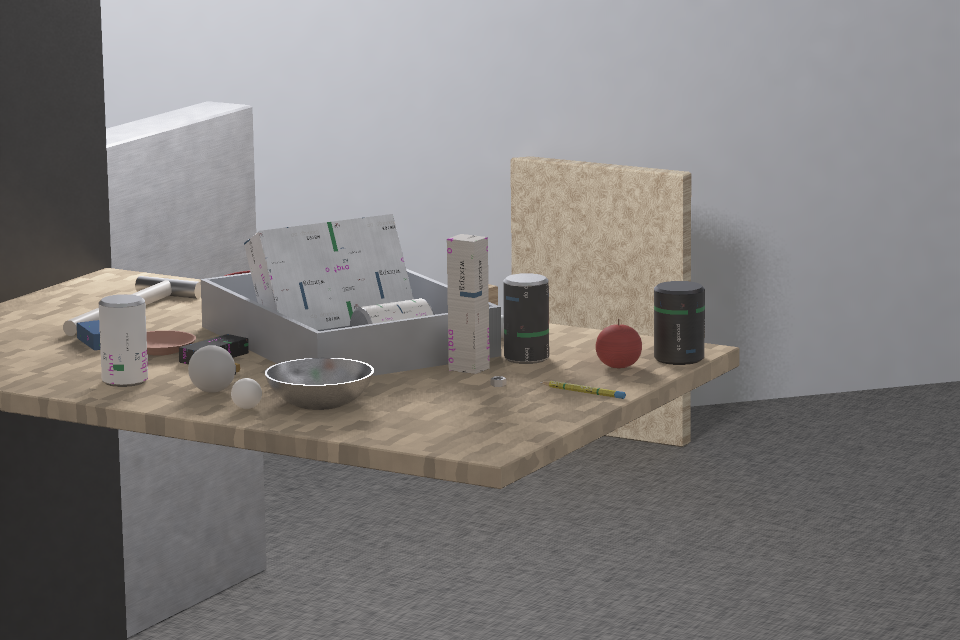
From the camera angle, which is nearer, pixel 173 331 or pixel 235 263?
pixel 173 331

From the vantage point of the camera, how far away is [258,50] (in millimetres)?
7168

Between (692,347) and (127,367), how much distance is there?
0.81m

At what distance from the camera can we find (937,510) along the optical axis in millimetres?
6843

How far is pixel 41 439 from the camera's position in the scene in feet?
17.09

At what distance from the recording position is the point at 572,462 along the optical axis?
23.725 feet

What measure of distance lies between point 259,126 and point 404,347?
265.6 cm

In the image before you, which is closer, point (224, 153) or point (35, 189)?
point (35, 189)

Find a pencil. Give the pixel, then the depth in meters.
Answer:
[585, 389], 4.497 meters

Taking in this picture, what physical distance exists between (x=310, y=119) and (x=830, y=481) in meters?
1.42

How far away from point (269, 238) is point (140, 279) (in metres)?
0.44

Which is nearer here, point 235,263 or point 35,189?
point 35,189

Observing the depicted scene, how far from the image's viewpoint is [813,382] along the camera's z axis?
25.459 ft

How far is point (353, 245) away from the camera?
4811mm

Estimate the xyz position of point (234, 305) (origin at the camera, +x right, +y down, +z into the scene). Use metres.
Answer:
(-0.367, -0.022, 4.790)

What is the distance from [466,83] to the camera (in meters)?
7.33

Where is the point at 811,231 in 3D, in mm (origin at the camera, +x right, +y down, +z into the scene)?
(794, -212, 7667)

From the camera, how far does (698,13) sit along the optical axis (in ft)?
24.46

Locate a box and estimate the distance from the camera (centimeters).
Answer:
(328, 269), 478.1 centimeters
